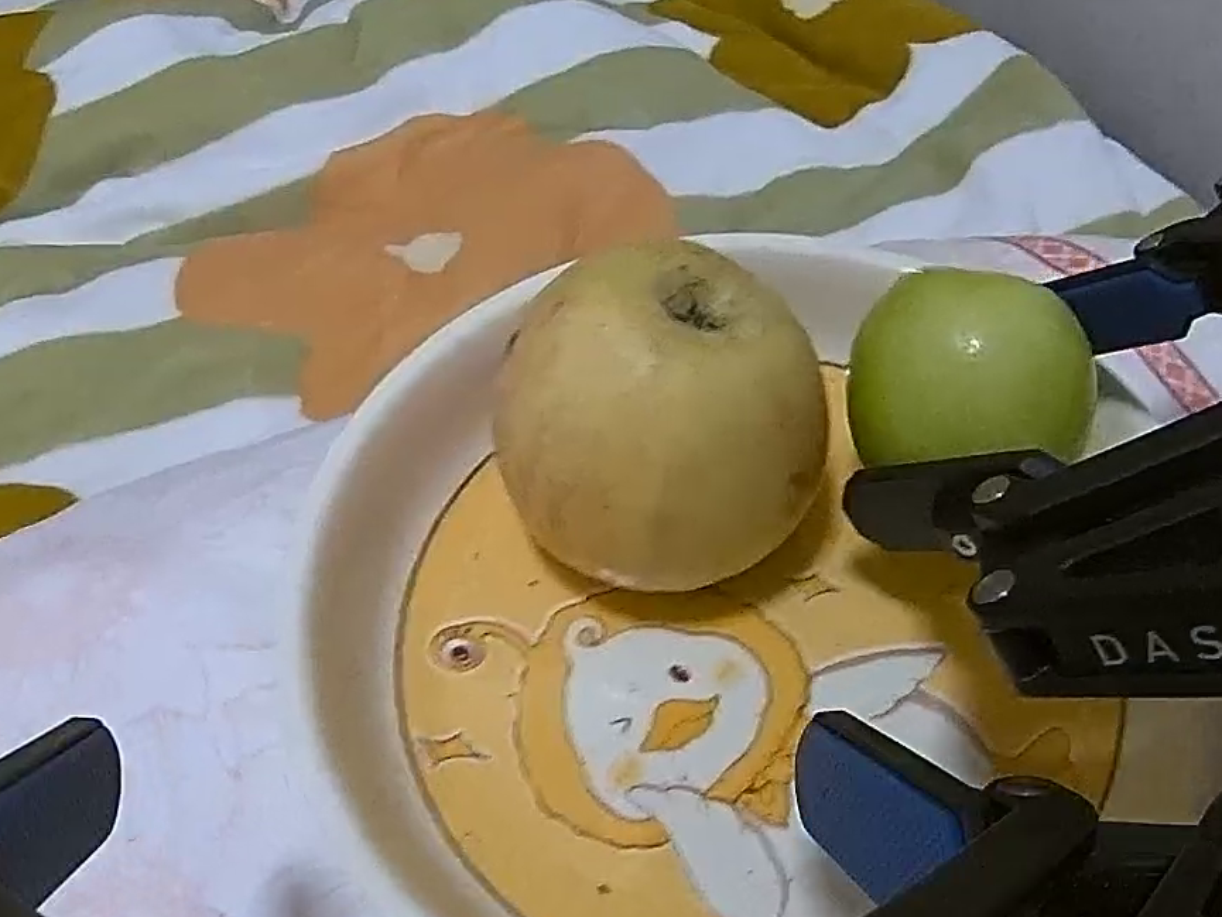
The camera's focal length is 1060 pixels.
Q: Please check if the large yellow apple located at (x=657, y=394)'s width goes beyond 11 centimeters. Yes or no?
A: No
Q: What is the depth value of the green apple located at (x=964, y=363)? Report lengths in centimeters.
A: 19.1 centimeters
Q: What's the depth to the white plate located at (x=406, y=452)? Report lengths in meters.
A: 0.236 meters
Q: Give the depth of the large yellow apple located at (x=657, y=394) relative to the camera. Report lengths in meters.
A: 0.190 meters
